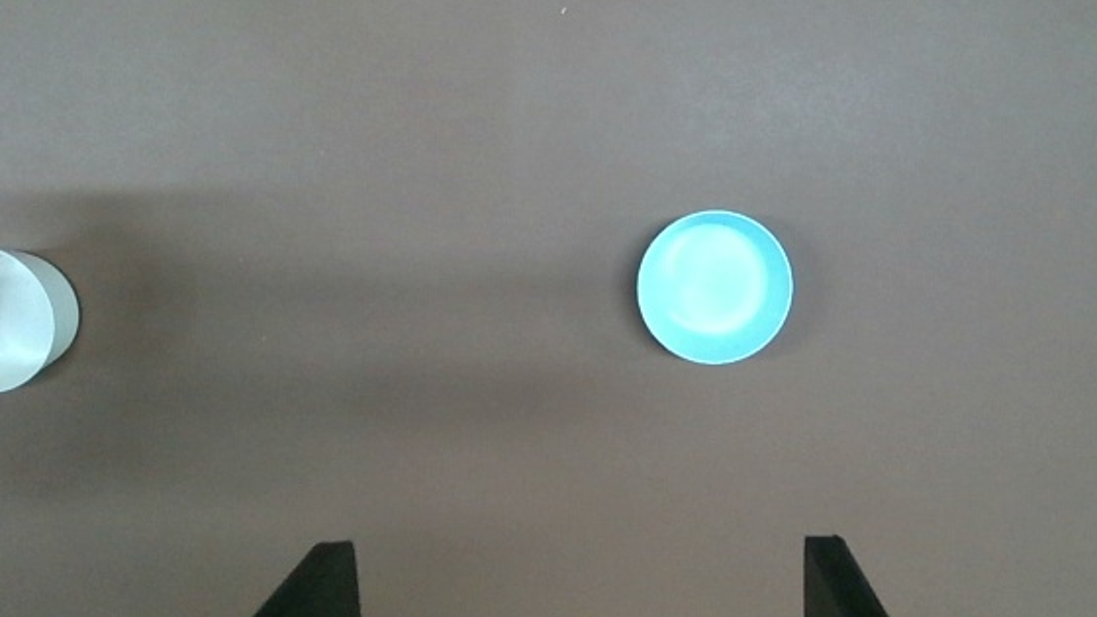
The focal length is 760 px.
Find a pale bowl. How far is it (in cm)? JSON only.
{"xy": [24, 320], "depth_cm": 59.3}
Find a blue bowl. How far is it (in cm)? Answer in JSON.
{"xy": [714, 288], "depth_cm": 62.2}
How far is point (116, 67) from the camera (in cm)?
61.9
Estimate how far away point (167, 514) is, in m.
0.669
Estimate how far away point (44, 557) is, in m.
0.677
